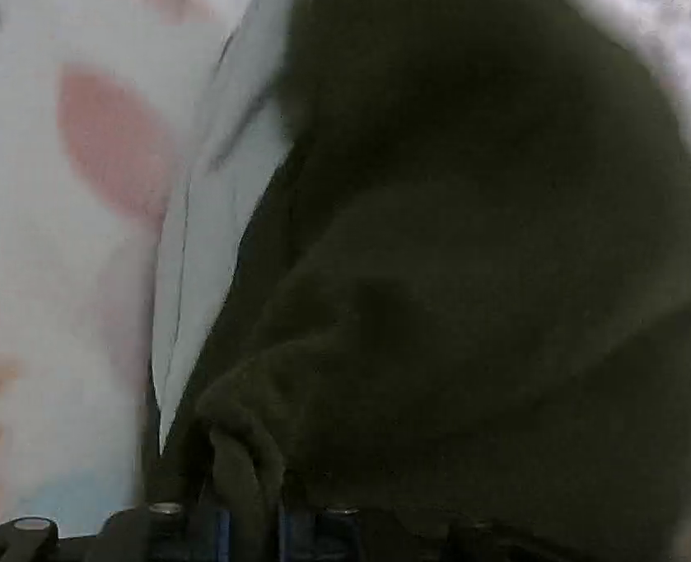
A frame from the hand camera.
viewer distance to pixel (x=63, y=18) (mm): 263
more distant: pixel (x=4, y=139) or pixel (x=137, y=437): pixel (x=4, y=139)
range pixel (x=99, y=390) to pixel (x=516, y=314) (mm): 136
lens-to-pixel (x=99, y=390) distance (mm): 192
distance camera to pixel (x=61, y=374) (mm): 188
